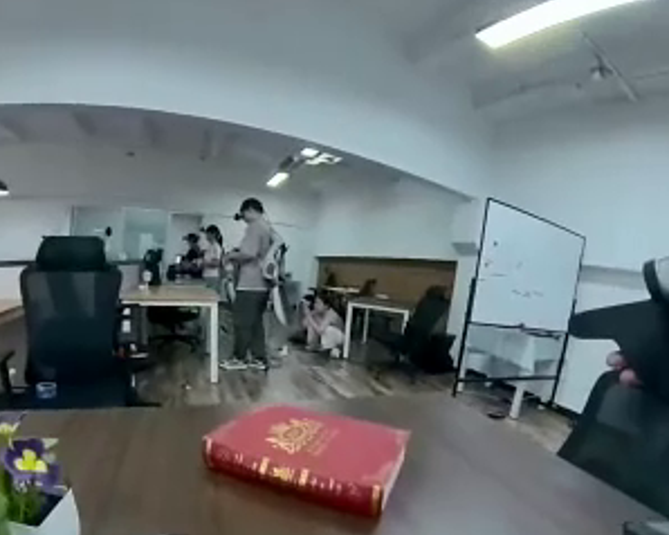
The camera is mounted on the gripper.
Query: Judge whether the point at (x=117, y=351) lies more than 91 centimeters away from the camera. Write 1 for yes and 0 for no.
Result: 1
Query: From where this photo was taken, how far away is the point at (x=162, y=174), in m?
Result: 5.701
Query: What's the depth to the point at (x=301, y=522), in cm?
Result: 33.3
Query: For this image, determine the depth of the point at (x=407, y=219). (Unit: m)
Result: 5.171
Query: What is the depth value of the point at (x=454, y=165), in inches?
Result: 144.2
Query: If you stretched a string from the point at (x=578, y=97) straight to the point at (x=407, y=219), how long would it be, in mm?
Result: 2842
